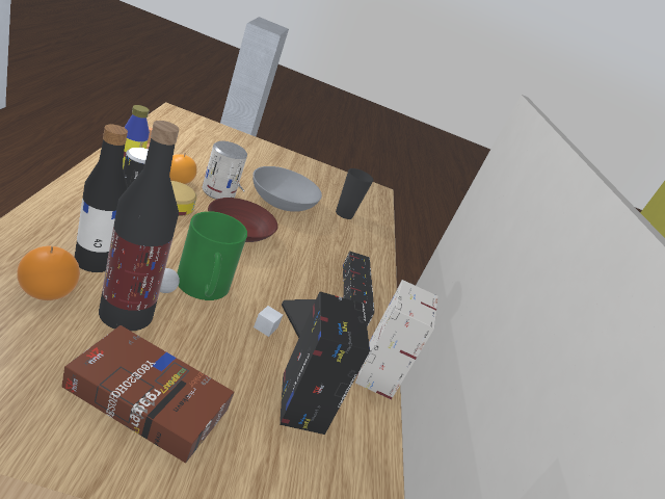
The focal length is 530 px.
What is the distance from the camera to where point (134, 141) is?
1043 millimetres

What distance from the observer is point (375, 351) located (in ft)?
2.61

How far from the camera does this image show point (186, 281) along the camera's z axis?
0.85m

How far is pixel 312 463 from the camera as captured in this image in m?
0.68

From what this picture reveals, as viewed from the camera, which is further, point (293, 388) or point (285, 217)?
point (285, 217)

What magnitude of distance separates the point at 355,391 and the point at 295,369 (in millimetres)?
145

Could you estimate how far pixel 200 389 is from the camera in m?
0.67

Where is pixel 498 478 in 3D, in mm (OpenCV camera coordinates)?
(273, 378, 874)

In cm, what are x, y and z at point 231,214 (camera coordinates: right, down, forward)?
(-21.0, -7.2, 110.0)

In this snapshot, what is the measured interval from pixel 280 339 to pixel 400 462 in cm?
26.1

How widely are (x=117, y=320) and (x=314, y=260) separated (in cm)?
44.2

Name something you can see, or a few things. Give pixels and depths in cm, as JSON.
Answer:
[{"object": "bottle", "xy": [141, 237], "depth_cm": 67.0}, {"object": "box", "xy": [149, 391], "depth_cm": 63.7}, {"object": "can", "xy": [224, 169], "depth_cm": 110.9}, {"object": "bowl", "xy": [247, 216], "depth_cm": 111.3}]

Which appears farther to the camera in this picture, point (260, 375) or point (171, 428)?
point (260, 375)

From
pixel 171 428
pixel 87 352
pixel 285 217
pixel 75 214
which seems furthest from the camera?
pixel 285 217

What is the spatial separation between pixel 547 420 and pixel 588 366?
0.11 metres

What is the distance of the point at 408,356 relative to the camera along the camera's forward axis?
2.575 feet

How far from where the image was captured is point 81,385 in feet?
2.06

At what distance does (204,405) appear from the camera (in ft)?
2.13
